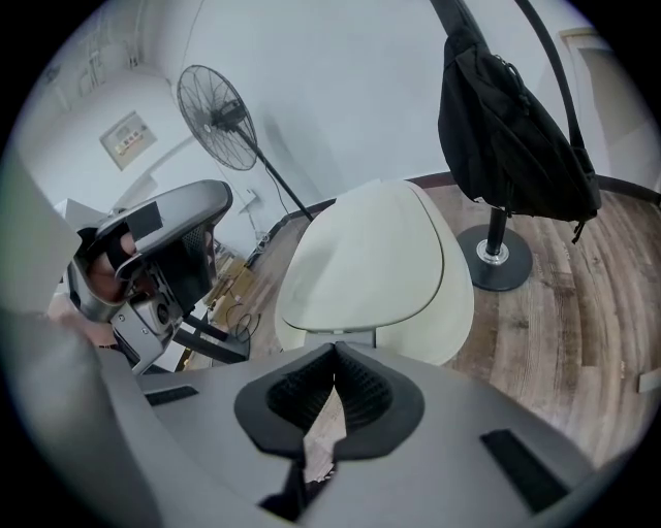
The real-world distance between the spot at (403, 133) and the spot at (478, 297) is approximately 893 mm.
From where the picture was taken, the spot at (293, 206) is about 1769 mm away.
The distance separating the spot at (419, 324) and the spot at (240, 333) is roughly 1249 mm.
The distance between the lens and the spot at (478, 297) is 383 mm.
